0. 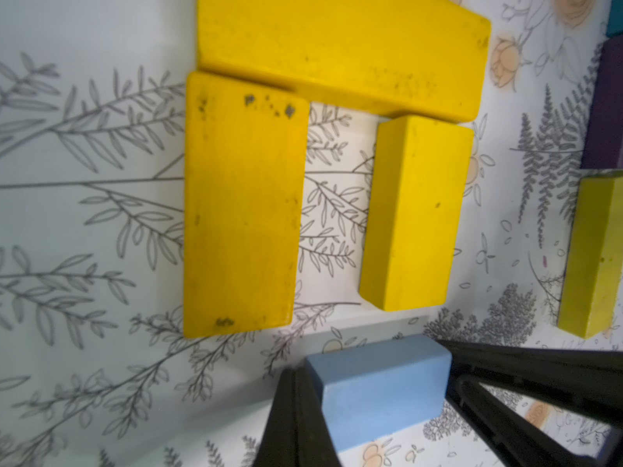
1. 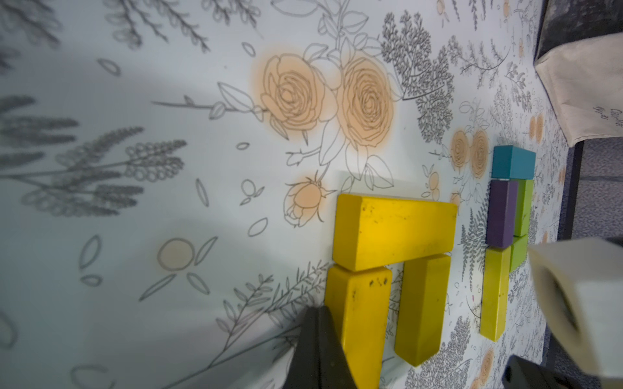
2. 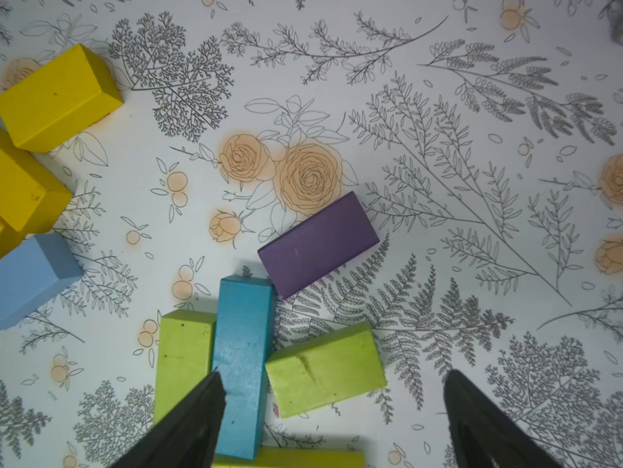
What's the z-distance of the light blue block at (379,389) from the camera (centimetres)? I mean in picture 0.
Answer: 9.4 centimeters.
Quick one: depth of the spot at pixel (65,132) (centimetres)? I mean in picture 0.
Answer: 5.6 centimeters.
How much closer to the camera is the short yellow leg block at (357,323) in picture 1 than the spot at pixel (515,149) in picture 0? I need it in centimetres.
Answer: 3.8 centimeters.
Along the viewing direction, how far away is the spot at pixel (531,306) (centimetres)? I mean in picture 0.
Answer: 16.4 centimeters.
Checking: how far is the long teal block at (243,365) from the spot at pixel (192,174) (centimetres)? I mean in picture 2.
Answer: 10.8 centimeters.
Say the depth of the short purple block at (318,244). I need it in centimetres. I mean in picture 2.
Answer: 14.0 centimeters.
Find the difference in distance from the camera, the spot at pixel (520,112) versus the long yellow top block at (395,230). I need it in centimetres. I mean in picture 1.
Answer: 14.8 centimeters.
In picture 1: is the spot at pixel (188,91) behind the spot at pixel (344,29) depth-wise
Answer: No.
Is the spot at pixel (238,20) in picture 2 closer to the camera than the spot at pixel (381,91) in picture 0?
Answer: No.
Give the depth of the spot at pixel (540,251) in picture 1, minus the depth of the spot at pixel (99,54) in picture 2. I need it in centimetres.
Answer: -8.9 centimeters.
